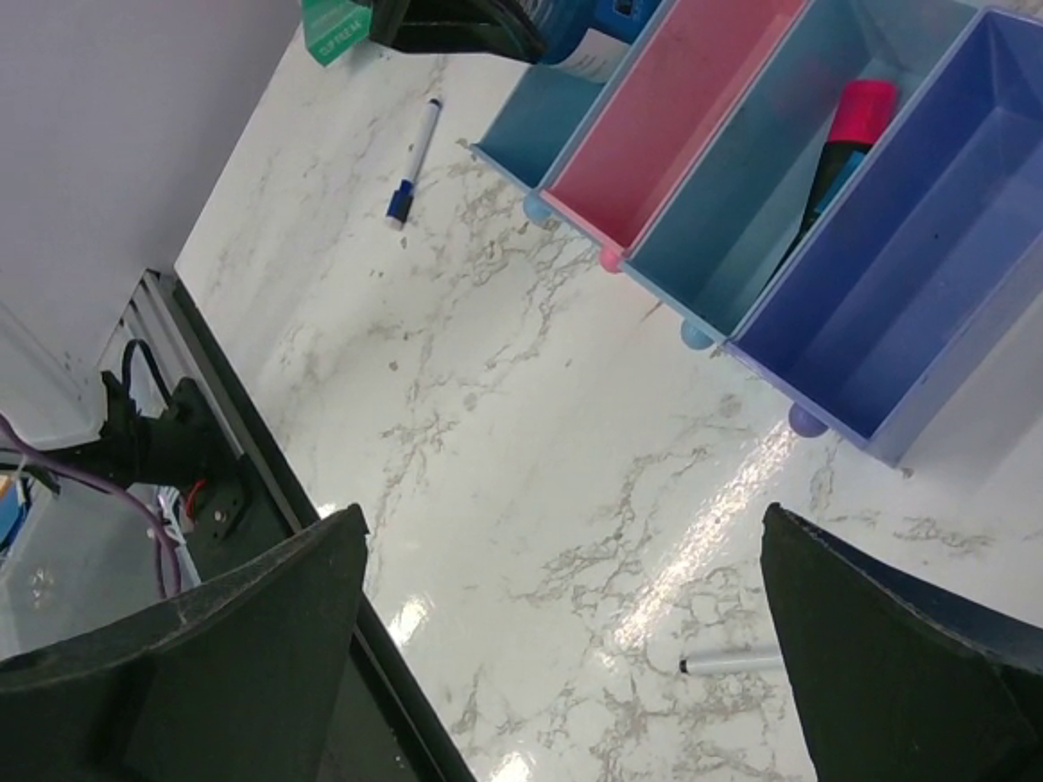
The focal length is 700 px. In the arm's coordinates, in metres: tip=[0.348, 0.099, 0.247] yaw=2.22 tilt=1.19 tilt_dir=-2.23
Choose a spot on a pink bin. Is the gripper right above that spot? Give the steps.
Pink bin: at (706, 52)
Spot straight below the gripper: (828, 572)
Offset right in the image ≈ -0.026 m
Offset up in the image ≈ 0.282 m
Image right, in the arm's axes = (cos(yaw), sin(yaw)) = (cos(2.22), sin(2.22)) = (-0.605, 0.797)
Image up, in the arm's axes = (-sin(yaw), cos(yaw)) = (-0.797, -0.605)
Move = offset right × image right + offset up × image up = -0.026 × (-0.605, 0.797) + 0.282 × (-0.797, -0.605) = (-0.209, -0.191) m
New position = tip + move = (0.348, 0.099) + (-0.209, -0.191) = (0.139, -0.092) m
Length of the move = √((-0.209)² + (-0.191)²) = 0.283 m
Lined up (within 0.02 m)? 0.283 ≥ 0.02, so no
